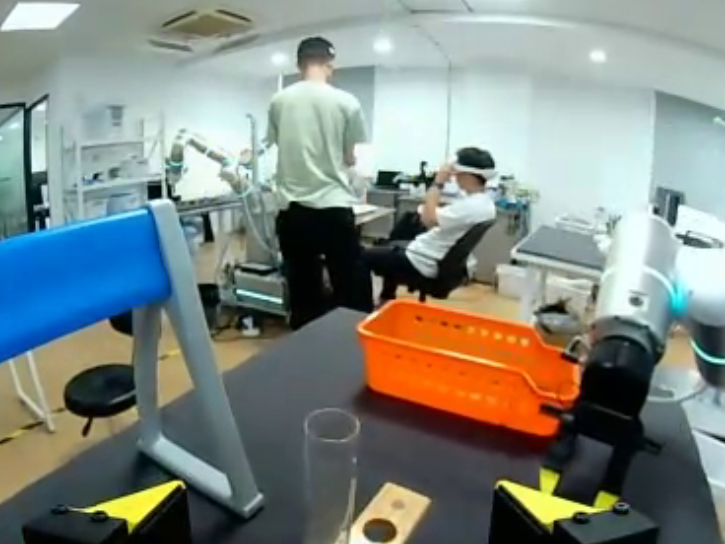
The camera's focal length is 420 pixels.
what depth is pixel (523, 133) at
In m, please. Leave out the unit.
Answer:
4.71
Determine whether pixel (38, 513) is positioned at a distance of less than 0.15 m from the camera.
Answer:
nope
I'd like the distance from the camera to pixel (20, 205). In m, please. Leave out the unit.
Answer:
4.24
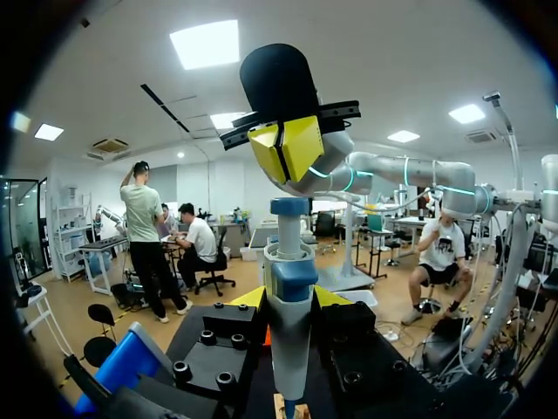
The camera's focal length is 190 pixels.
what depth is pixel (256, 283) at
In m, please. Leave out the unit.
Answer:
2.63
Determine whether pixel (150, 276) is positioned at a distance of less than 1 m from the camera.
Answer:
nope
I'd like the distance from the camera to pixel (227, 234). In m, please. Leave out the unit.
Answer:
3.86
